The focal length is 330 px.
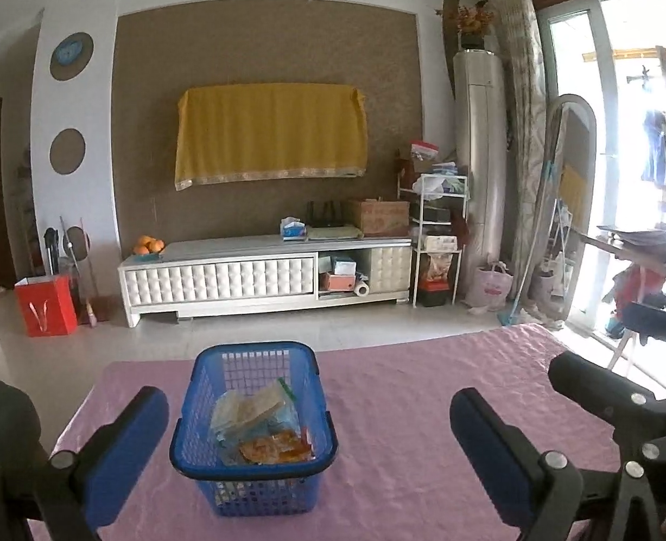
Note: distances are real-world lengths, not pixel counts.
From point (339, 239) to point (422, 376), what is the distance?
1.270m

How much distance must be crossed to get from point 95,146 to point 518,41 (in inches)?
111.48

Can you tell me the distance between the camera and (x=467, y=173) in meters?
1.900

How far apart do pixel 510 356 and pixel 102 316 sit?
2142 mm

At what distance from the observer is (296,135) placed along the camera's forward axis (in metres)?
1.855

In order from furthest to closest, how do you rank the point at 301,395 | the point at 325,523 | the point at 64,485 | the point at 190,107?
1. the point at 190,107
2. the point at 301,395
3. the point at 325,523
4. the point at 64,485

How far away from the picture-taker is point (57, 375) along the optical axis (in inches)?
44.90

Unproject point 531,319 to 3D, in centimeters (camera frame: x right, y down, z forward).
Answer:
(123.1, 28.2, 177.2)

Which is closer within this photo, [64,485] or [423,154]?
[64,485]

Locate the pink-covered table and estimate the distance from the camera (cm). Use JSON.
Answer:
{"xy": [411, 523], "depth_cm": 31.6}

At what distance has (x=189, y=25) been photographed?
1.537 m

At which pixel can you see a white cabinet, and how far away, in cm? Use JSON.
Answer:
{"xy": [264, 278], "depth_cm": 178.3}

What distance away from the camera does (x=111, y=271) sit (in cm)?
181.3

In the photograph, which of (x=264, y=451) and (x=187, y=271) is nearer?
(x=264, y=451)

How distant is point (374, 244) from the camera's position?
187.0 cm

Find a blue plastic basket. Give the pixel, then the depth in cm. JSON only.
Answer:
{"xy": [247, 491], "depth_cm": 29.0}

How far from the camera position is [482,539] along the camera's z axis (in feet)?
0.910

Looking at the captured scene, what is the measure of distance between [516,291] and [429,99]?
141.8cm

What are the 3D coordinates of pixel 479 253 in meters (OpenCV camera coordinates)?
(0.940, -0.117, 1.996)

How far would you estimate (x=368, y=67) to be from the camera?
6.193 feet
